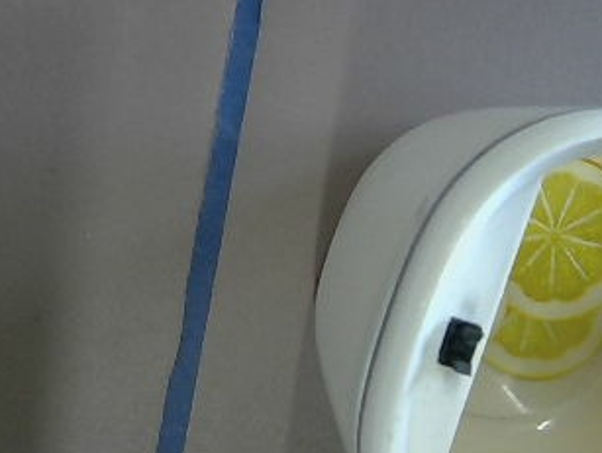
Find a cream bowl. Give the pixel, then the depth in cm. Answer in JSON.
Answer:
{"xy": [402, 316], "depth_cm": 22.0}

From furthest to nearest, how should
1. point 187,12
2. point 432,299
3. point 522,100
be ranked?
point 522,100, point 187,12, point 432,299

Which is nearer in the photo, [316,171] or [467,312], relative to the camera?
[467,312]

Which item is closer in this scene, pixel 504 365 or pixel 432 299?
pixel 432 299

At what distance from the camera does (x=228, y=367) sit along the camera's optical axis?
0.357 meters

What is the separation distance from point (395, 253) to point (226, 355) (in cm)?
13.7

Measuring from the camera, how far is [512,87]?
1.156 ft

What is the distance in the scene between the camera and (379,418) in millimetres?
222

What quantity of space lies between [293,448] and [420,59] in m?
0.158

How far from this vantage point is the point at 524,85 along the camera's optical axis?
13.89 inches

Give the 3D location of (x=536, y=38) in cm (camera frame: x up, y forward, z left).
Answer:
(7.2, 35.0, -8.9)

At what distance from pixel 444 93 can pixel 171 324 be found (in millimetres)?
137

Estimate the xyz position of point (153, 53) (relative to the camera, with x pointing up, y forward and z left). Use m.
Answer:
(0.065, 0.333, 0.055)

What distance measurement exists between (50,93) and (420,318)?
0.591ft

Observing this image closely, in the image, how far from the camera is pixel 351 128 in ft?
1.139

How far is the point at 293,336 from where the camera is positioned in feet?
1.174

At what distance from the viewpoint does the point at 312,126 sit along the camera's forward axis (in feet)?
1.133

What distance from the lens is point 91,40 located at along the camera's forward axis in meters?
0.330
